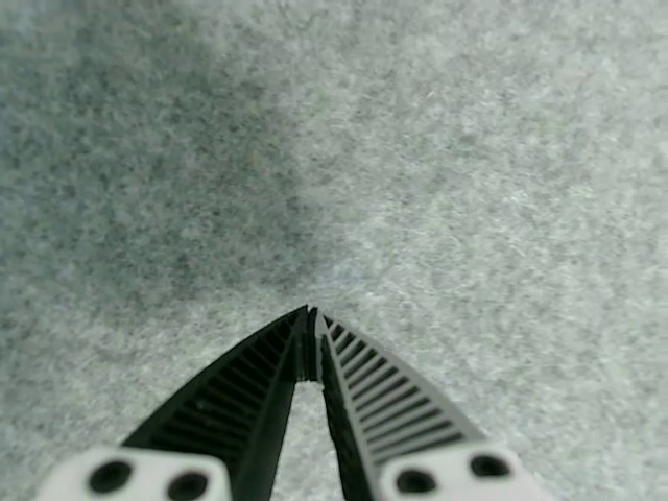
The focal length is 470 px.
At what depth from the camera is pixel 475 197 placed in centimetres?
15.3

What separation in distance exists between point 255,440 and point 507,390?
10.0cm

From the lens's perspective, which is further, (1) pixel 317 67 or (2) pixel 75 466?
(1) pixel 317 67

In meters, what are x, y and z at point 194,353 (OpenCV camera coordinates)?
(-0.037, 0.030, 0.134)

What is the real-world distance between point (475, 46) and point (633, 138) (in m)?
0.066

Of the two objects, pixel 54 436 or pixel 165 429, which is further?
pixel 54 436

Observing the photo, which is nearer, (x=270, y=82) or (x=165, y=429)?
(x=165, y=429)

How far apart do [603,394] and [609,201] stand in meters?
0.066

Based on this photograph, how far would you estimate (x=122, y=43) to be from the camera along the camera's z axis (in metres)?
0.129

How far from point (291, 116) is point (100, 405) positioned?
96 millimetres

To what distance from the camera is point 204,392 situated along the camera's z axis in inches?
3.66

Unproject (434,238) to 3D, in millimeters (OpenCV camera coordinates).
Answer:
(34, -2, 150)

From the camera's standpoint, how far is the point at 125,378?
5.11 inches

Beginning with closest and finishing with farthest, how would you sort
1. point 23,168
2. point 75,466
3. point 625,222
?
1. point 75,466
2. point 23,168
3. point 625,222

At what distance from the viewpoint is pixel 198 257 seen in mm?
134

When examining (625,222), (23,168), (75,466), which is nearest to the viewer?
(75,466)

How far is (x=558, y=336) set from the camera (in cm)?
15.9

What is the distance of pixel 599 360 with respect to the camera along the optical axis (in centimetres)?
16.3

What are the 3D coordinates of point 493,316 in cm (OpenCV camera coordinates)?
(5.4, 2.3, 15.3)

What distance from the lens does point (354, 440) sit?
0.084 meters

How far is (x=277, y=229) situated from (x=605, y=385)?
12.5cm

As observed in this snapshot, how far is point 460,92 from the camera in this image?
152 mm

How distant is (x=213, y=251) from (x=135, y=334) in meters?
0.031
